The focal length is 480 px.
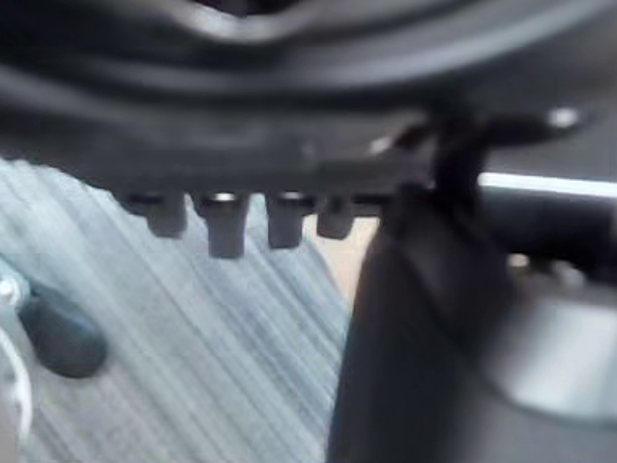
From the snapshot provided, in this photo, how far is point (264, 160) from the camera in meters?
0.065

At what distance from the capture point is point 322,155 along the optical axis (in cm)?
6.4

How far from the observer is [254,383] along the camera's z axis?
0.565 m

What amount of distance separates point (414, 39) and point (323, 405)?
1.943 ft

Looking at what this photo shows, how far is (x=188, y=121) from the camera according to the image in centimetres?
5.5

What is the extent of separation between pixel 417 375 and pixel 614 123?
3.4cm

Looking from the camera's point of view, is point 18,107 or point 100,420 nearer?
point 18,107

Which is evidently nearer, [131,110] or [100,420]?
[131,110]

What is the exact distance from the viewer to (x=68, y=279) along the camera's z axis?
0.509m

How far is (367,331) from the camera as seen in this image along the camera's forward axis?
62 millimetres

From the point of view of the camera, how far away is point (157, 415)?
517mm

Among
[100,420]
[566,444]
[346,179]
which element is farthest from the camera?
[100,420]

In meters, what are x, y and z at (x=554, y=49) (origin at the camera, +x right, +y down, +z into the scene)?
(0.025, -0.018, 0.052)

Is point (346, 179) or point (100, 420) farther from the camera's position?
point (100, 420)

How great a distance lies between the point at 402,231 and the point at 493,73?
0.020m

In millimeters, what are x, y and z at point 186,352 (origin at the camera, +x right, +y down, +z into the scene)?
(-142, 142, 542)

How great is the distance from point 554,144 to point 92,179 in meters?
0.061

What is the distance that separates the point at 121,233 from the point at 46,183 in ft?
0.324

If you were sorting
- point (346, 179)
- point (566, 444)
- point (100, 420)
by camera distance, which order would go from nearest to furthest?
point (566, 444) < point (346, 179) < point (100, 420)

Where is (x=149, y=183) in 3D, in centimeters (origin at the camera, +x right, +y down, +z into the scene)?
(-2.5, -0.7, 7.3)

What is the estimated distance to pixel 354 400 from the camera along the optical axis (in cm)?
6.2

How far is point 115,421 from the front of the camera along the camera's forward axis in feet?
1.643

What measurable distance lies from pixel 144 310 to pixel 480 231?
20.88 inches
